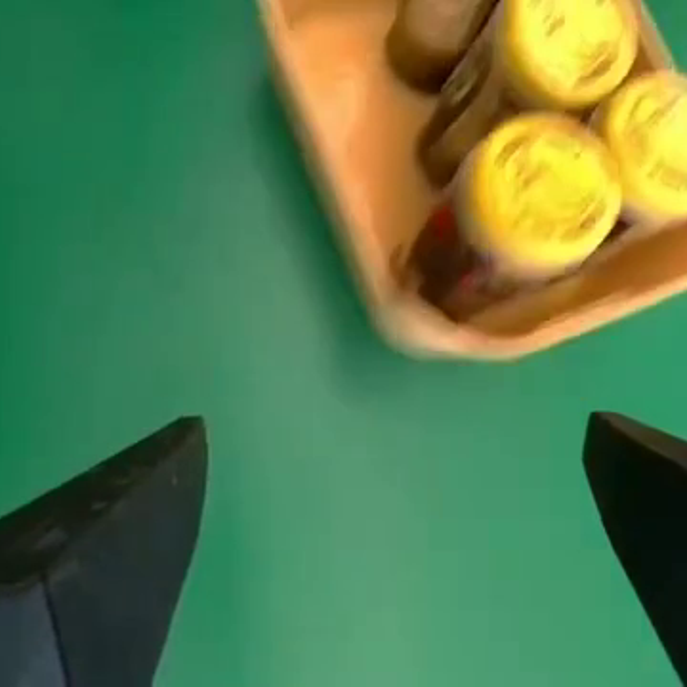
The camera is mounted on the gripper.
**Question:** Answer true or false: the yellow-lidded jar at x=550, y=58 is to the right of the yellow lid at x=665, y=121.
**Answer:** false

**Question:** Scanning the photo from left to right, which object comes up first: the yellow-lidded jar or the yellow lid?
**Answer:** the yellow-lidded jar

